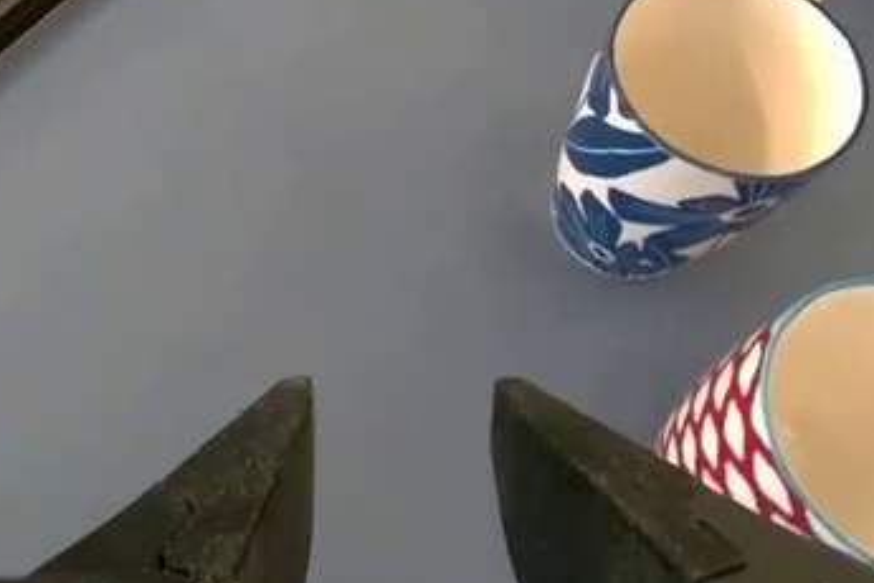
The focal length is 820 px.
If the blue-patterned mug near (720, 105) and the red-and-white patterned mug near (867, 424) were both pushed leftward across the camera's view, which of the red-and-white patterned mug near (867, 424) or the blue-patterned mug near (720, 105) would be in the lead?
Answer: the blue-patterned mug
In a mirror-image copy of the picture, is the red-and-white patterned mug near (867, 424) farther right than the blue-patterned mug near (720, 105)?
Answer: no
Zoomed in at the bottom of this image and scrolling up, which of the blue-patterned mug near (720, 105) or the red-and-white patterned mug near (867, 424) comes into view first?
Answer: the red-and-white patterned mug
